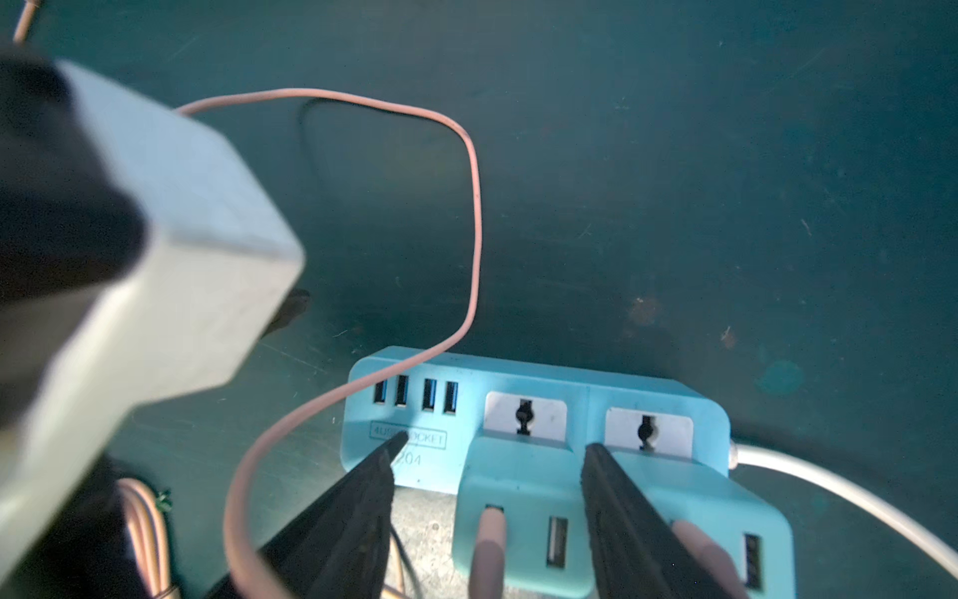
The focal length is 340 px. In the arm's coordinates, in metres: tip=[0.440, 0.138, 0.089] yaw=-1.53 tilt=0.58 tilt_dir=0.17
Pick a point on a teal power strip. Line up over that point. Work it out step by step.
Teal power strip: at (500, 423)
Where the gripper would land: (485, 453)
Gap right in the picture ≈ 0.004 m
Gap up in the picture ≈ 0.000 m
Picture right, in the arm's axes = (cos(yaw), sin(yaw)) = (cos(-1.53), sin(-1.53)) = (0.041, -0.999)
Picture up, in the arm's axes = (-sin(yaw), cos(yaw)) = (0.999, 0.041)
Move = gap right × picture right + gap up × picture up = 0.004 × (0.041, -0.999) + 0.000 × (0.999, 0.041) = (0.000, -0.004) m
New position = tip + move = (0.440, 0.138) + (0.000, -0.004) = (0.440, 0.134) m
Distance to move = √(0.000² + (-0.004)²) = 0.004 m
Already lined up (within 0.02 m)? 0.004 < 0.02, so yes
